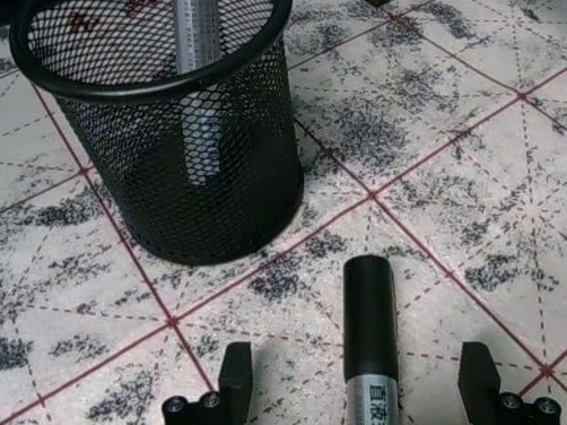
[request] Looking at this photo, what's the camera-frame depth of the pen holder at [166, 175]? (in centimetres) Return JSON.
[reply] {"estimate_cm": 17.7}
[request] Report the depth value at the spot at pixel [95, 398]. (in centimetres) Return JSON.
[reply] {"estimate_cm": 19.4}
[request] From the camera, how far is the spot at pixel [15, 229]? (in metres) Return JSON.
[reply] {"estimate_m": 0.243}
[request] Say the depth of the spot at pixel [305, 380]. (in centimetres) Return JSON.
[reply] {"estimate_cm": 18.9}
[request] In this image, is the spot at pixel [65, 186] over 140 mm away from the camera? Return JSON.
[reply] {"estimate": true}
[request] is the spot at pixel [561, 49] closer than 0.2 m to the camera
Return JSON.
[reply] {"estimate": false}
